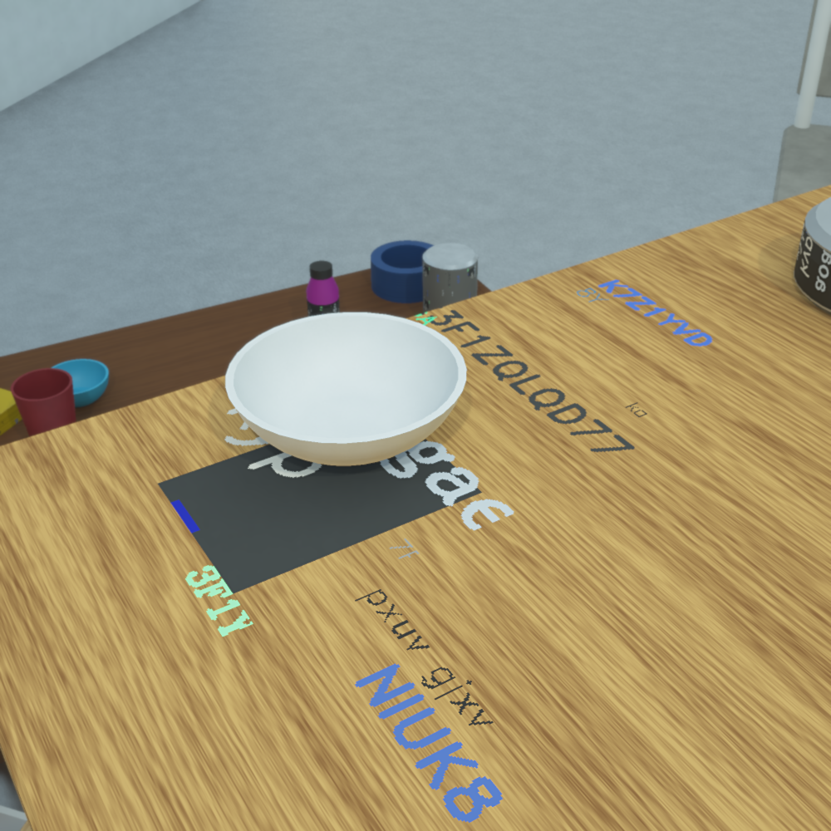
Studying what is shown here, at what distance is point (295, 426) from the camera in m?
0.427

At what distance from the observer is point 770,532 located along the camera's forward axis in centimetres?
38.0

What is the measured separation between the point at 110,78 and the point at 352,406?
142.81 inches

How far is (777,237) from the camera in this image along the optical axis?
1.860 ft

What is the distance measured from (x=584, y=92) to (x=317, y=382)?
3.345 metres

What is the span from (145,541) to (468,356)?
6.49 inches

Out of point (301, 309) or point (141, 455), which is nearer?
point (141, 455)

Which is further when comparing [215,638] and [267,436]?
[267,436]

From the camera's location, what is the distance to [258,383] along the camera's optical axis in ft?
1.414

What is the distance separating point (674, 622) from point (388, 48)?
3.893 m

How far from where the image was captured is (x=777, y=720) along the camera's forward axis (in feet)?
1.031

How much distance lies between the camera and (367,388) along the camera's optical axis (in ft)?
1.469

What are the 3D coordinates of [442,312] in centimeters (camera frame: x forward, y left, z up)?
(50.7, -1.2, 4.7)

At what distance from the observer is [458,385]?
1.338 ft

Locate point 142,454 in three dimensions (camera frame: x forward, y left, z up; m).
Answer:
(0.420, 0.103, -0.015)

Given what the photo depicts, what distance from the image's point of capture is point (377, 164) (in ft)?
10.164

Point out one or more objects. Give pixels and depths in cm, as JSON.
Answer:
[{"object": "bowl", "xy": [346, 385], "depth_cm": 44.9}]

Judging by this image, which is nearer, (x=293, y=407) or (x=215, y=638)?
(x=215, y=638)
